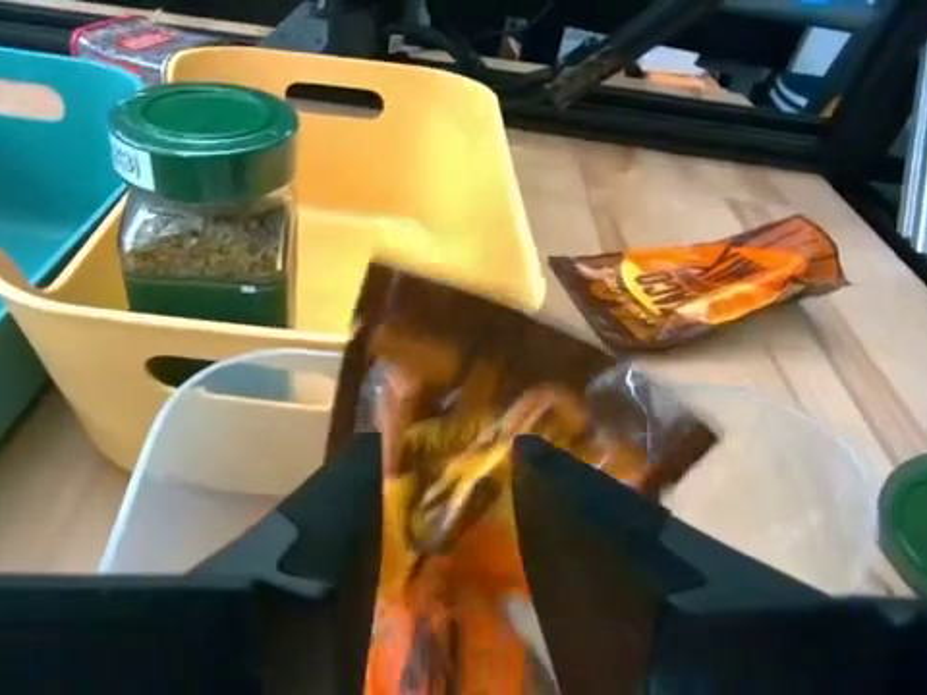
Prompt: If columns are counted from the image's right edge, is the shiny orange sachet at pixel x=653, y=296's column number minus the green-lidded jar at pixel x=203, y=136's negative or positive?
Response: Negative

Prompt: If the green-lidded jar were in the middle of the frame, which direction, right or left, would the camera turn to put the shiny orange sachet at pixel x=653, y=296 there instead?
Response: Right

